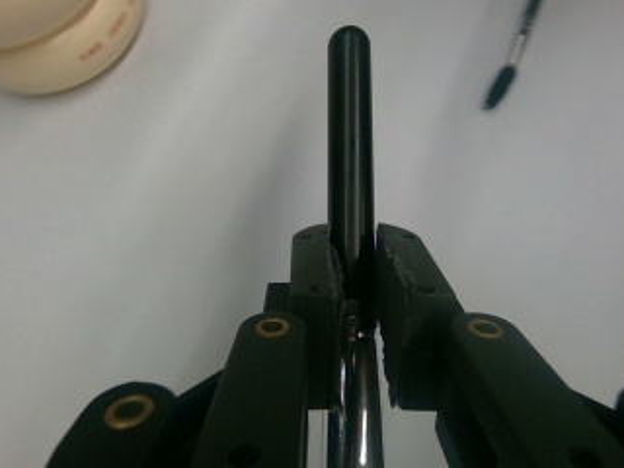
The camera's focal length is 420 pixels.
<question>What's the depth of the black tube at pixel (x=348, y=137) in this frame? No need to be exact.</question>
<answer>94 millimeters</answer>
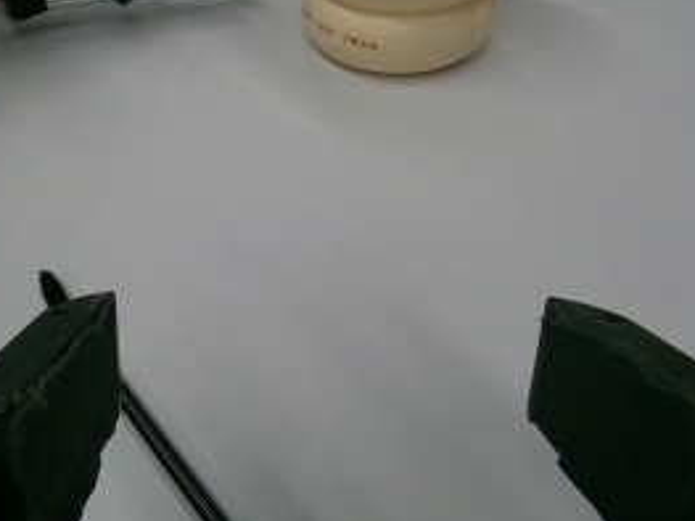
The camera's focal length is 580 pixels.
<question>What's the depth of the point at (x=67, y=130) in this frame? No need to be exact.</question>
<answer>273 millimeters</answer>
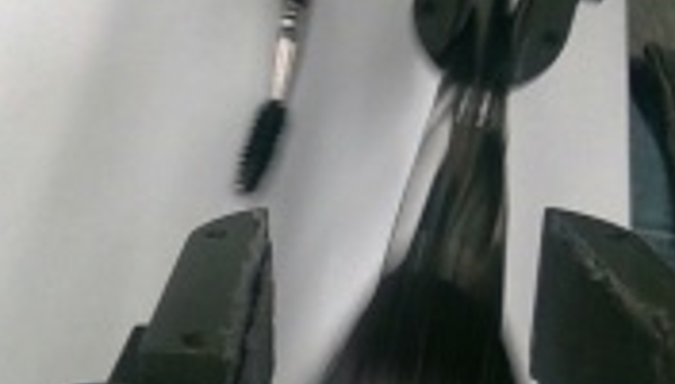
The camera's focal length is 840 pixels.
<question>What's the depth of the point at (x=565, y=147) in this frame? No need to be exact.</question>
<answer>221 millimeters</answer>
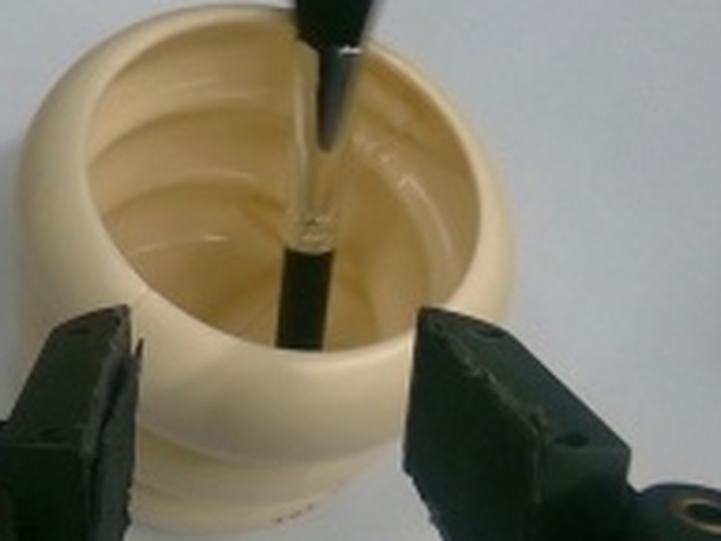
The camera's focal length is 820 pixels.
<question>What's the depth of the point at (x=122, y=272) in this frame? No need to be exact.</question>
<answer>135 millimeters</answer>
